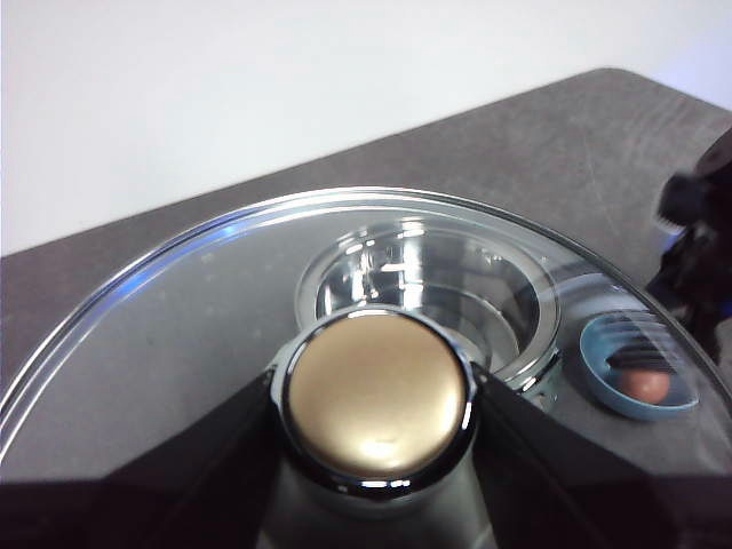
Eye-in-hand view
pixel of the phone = Not in frame
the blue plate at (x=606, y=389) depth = 18.9 in
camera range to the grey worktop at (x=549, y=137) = 35.9 in
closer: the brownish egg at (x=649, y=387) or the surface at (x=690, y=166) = The brownish egg at (x=649, y=387)
